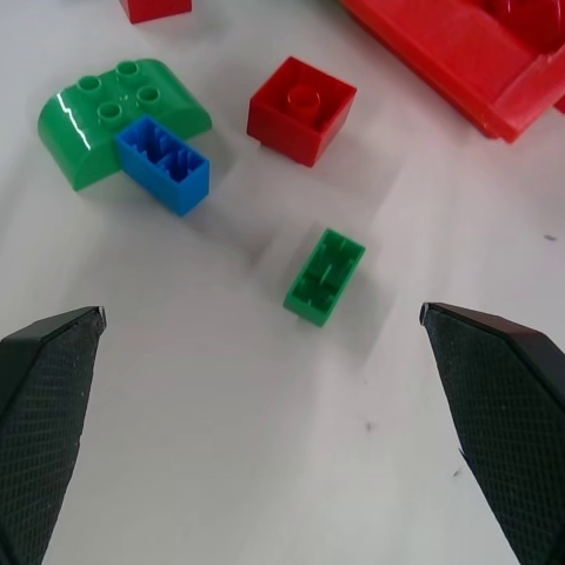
**Question:** Determine whether the small green block at [317, 288] is narrower than 3 cm.
A) No
B) Yes
**Answer:** B) Yes

**Question:** Estimate the camera's range to the blue block at [158, 159].
A) 6 cm
B) 17 cm
C) 30 cm
D) 10 cm
**Answer:** B) 17 cm

**Question:** Longest side of the small green block at [317, 288] — how long?
A) 3 cm
B) 2 cm
**Answer:** A) 3 cm

**Question:** Tell me the actual length of the blue block at [158, 159].
A) 4 cm
B) 11 cm
C) 19 cm
D) 6 cm
**Answer:** A) 4 cm

**Question:** Please give distance of the blue block at [158, 159] from the red block at [299, 111].
A) 9 cm
B) 6 cm
C) 14 cm
D) 4 cm
**Answer:** B) 6 cm

